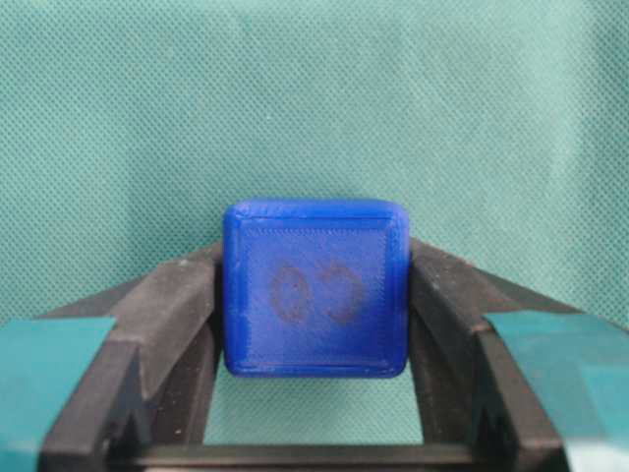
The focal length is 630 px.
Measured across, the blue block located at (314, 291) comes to 3.8cm.
